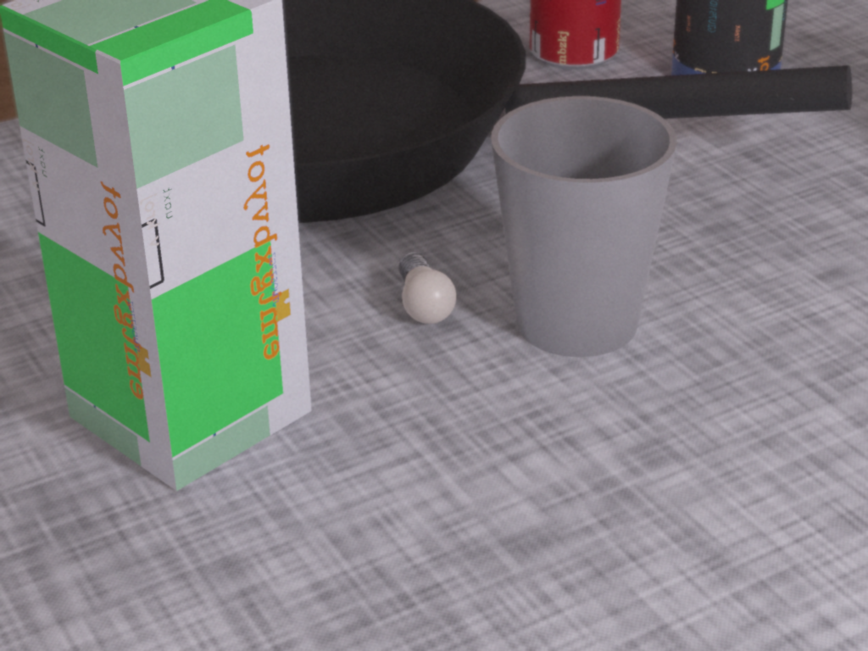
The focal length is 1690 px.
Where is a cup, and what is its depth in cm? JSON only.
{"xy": [581, 223], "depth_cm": 69.7}
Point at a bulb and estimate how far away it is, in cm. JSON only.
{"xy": [425, 290], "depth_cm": 75.4}
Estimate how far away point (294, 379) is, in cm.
69.9
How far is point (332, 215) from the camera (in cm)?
84.4
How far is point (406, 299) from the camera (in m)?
0.76
